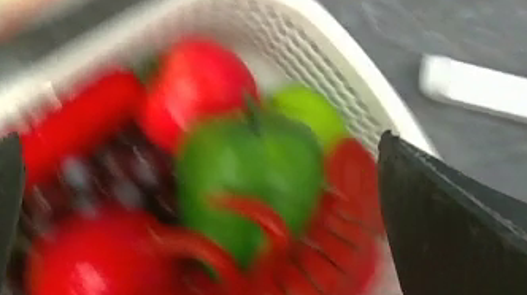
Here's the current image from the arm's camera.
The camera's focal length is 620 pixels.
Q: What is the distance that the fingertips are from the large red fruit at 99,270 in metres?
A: 0.167 metres
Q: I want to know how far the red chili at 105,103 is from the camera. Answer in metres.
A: 0.359 metres
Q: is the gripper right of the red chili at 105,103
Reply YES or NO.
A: YES
